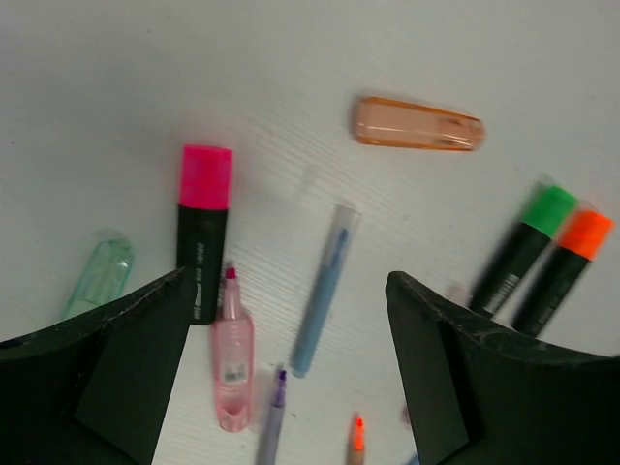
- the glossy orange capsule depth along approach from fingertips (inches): 4.5
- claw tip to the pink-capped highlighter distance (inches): 3.1
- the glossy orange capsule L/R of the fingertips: right
